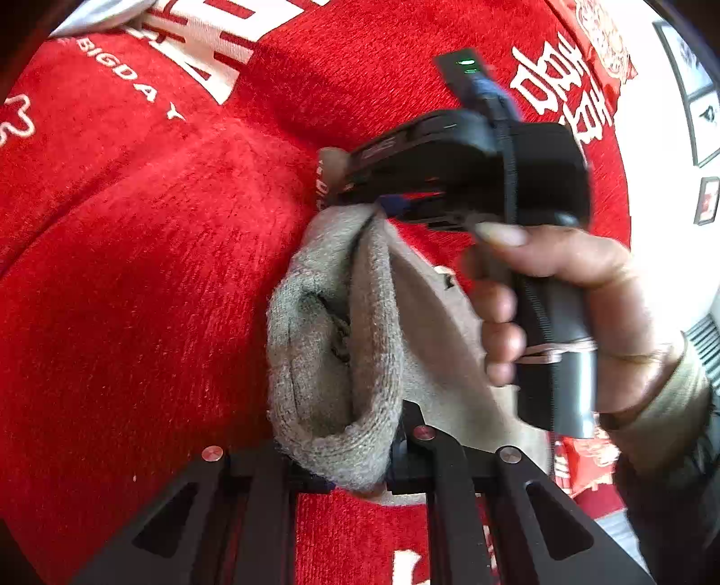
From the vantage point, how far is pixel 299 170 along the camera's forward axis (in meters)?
0.259

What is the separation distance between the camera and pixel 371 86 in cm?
24.2

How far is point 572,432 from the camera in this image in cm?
8.4

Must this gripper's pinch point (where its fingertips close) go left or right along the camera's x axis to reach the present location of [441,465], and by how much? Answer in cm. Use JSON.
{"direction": "right", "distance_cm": 2.2}

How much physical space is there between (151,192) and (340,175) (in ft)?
0.456

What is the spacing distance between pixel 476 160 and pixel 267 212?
13.5cm

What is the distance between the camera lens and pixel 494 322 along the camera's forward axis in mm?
115

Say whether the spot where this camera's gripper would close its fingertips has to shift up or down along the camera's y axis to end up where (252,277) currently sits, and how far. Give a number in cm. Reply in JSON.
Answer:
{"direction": "up", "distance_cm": 4.9}

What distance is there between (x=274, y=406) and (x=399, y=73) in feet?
1.154

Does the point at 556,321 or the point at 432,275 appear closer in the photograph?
the point at 556,321

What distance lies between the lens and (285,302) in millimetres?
112

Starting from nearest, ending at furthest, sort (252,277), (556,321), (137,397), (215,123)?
(137,397)
(556,321)
(252,277)
(215,123)

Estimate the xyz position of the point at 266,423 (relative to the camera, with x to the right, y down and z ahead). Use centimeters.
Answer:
(-3.7, 4.4, 9.5)

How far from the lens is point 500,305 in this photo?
111mm

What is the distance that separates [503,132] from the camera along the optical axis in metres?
0.087

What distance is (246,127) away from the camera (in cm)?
25.2

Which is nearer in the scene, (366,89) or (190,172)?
(190,172)

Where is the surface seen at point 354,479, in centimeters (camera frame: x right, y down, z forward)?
(-0.2, 4.7, 6.6)

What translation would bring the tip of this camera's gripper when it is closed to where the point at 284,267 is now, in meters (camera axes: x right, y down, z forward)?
(-0.043, -0.057, 0.020)

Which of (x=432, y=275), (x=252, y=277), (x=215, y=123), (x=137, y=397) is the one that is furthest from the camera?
(x=432, y=275)

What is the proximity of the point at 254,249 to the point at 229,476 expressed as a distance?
114 mm

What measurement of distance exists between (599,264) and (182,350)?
16.1 cm

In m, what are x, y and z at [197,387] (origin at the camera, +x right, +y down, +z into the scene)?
(-0.059, 0.029, 0.084)

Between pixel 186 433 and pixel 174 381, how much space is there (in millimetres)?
19

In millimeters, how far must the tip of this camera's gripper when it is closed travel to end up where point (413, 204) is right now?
132

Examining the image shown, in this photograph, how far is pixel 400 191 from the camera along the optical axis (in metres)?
0.145

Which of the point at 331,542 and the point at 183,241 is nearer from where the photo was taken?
the point at 331,542
